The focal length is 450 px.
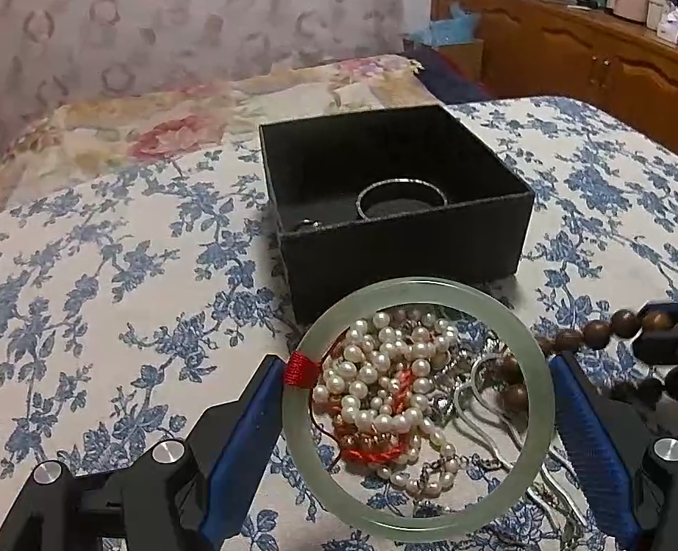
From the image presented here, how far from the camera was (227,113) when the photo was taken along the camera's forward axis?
1.153 m

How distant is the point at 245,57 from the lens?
6.332ft

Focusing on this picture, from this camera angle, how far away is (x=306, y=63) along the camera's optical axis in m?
2.048

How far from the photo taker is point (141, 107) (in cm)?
121.6

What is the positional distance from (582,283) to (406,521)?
0.192 metres

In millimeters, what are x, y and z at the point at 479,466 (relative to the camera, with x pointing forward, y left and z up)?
(167, -54, -79)

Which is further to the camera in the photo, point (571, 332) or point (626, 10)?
point (626, 10)

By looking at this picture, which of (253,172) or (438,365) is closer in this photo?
(438,365)

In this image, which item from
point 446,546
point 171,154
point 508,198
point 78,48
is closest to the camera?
point 446,546

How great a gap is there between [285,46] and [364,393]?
2121 millimetres

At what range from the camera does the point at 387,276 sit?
8.73 inches

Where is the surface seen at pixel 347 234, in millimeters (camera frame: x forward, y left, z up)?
(198, -4, 18)

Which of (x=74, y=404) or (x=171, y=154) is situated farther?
(x=171, y=154)

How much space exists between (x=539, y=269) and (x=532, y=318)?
4.2 cm

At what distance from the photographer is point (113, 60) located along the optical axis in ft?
5.542

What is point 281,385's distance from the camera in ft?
0.376

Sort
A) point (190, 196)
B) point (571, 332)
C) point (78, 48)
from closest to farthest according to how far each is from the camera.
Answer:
1. point (571, 332)
2. point (190, 196)
3. point (78, 48)

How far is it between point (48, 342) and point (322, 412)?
6.71 inches

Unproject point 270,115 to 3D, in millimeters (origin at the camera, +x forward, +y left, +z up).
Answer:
(1130, 191, 412)

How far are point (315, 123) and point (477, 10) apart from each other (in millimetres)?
1907

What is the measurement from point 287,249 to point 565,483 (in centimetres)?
15.5

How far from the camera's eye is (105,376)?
211 mm

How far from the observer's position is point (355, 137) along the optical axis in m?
0.301
